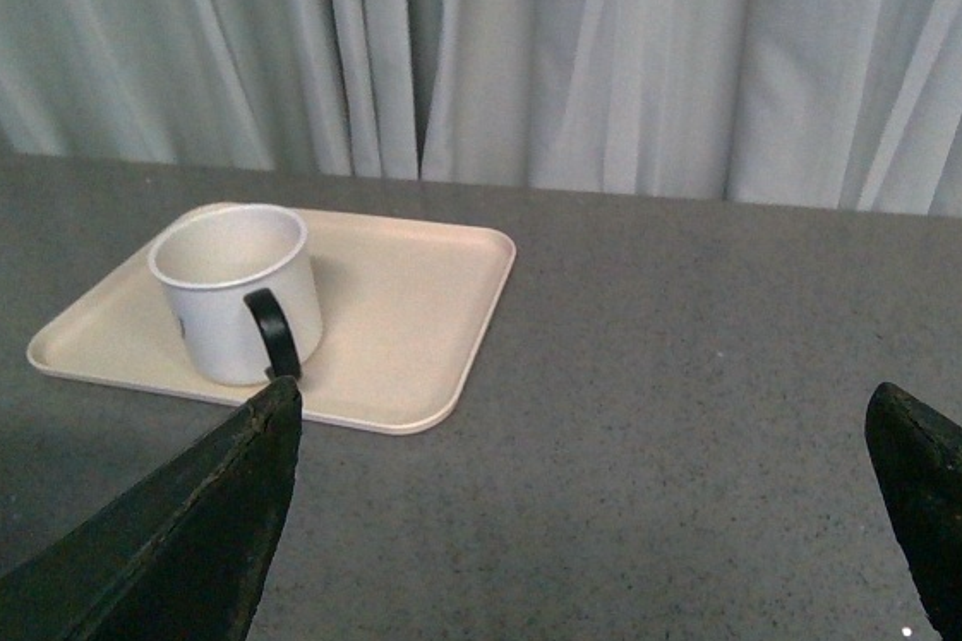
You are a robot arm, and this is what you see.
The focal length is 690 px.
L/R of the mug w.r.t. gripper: left
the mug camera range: 46.5cm
